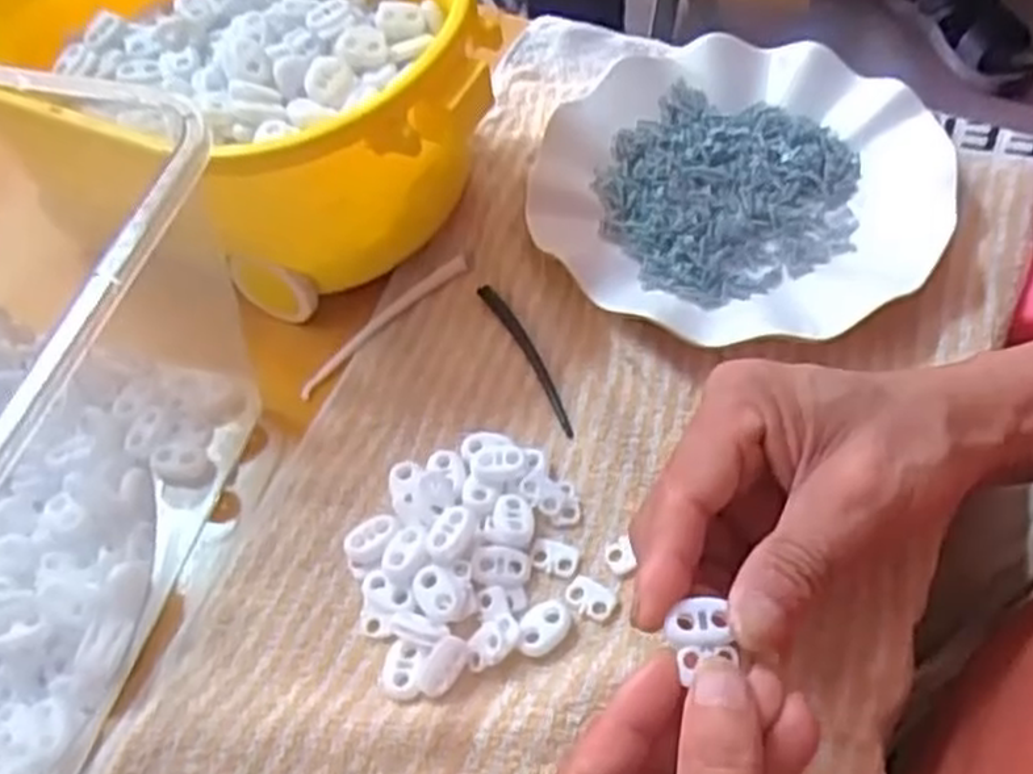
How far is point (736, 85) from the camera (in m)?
0.42
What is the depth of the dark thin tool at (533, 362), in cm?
40.7
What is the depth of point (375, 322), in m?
0.42
